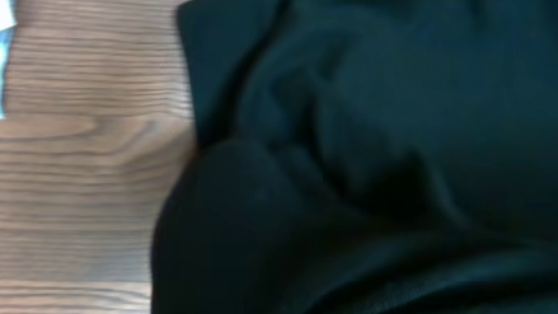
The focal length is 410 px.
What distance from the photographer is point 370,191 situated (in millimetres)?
303

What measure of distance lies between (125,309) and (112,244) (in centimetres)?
5.3

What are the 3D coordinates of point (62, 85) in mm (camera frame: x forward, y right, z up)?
(273, -148, 49)

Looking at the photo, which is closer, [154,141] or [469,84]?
[154,141]

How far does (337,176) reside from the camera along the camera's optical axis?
29.8 centimetres

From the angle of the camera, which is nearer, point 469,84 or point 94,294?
point 94,294

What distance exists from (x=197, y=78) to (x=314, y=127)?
89 mm

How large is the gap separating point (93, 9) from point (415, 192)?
0.255m

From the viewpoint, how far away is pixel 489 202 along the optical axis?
32.3 cm

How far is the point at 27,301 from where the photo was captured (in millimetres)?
286

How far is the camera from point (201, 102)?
0.289 m

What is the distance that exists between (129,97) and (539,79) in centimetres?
29.9

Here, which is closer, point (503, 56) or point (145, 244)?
point (145, 244)

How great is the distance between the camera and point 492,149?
12.73 inches

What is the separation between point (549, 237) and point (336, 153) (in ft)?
0.592

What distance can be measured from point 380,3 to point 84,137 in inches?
8.95

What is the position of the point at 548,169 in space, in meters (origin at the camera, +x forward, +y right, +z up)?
(0.330, 0.204, -0.010)

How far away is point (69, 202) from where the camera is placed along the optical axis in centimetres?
28.3

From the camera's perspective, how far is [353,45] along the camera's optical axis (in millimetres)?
300

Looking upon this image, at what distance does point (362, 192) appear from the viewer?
30.1 cm

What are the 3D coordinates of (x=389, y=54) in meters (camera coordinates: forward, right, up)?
(0.305, 0.077, 0.072)
